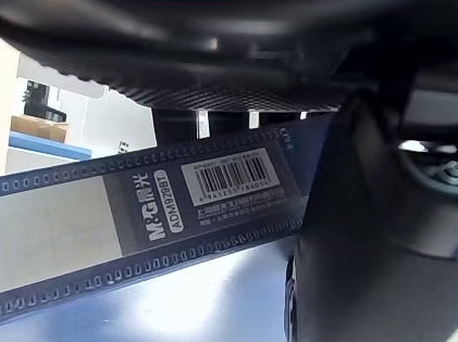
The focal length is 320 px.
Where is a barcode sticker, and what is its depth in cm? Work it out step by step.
Position in the image: (231, 176)
Endpoints: (187, 186), (272, 164)
Span in the image = √((272 − 187)² + (186 − 164)²) = 88 px
Physical span ≈ 2.4 cm
Depth = focal length × physical span ÷ span in the image = 320 × 2.4 ÷ 88 = 8.7 cm
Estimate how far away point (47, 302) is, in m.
0.071
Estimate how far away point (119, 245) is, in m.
0.079
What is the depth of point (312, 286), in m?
0.061
